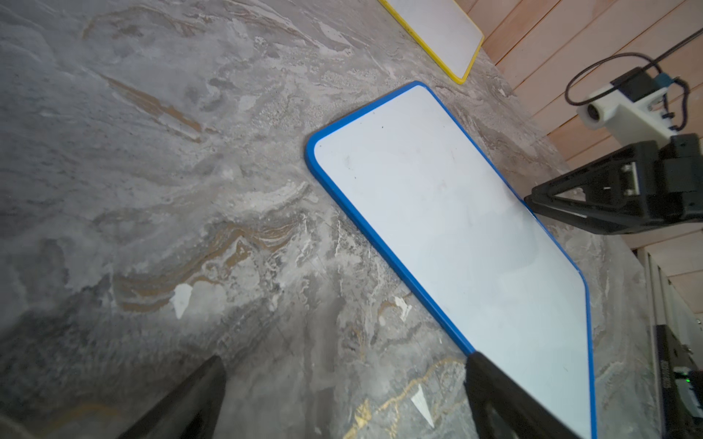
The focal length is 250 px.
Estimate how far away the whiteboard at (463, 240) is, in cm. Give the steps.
Actual size ≈ 30.6 cm
Edges: (354, 112), (594, 395)
Apparent size = sqrt((594 - 354)^2 + (395 - 112)^2) = 371 px
Distance = focal length * actual size / apparent size = 250 * 30.6 / 371 = 20.6 cm
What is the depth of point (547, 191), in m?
0.261
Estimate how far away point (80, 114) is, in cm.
11.0
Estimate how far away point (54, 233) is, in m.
0.091
